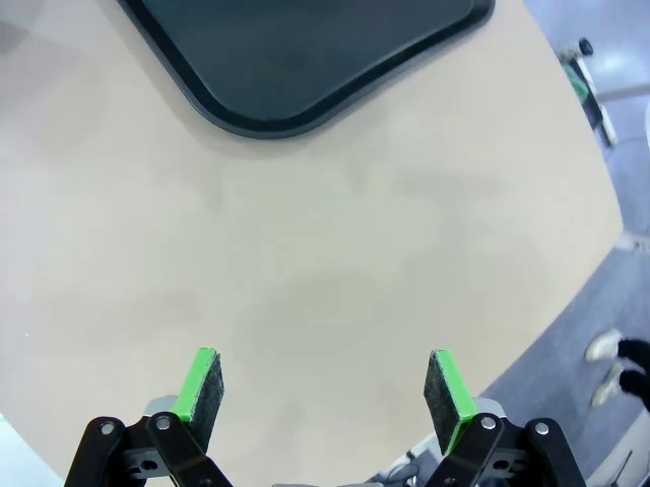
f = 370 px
<question>Depth reading at the spot at pixel (146, 309)?</question>
<answer>9.1 in</answer>
<question>Say the depth of the spot at pixel (384, 134).</question>
<answer>9.8 in</answer>
<question>The spot at pixel (535, 318) and the spot at pixel (420, 154): which is further from the camera?</question>
<answer>the spot at pixel (535, 318)</answer>
<question>please estimate depth for the spot at pixel (275, 389)</question>
<answer>10.2 in</answer>
<question>What distance is the spot at pixel (587, 166) from the camera at?</question>
<answer>11.6 in</answer>
<question>Tell me if the spot at pixel (331, 229) is nearer to the camera than 5.2 in. (Y/N)</question>
<answer>N</answer>
